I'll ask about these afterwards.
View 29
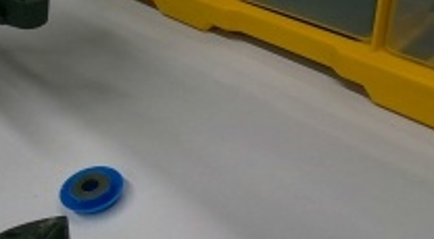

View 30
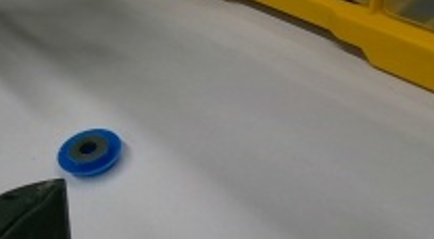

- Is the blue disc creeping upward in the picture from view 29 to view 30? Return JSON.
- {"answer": "yes"}
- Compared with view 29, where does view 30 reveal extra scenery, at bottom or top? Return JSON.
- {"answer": "bottom"}
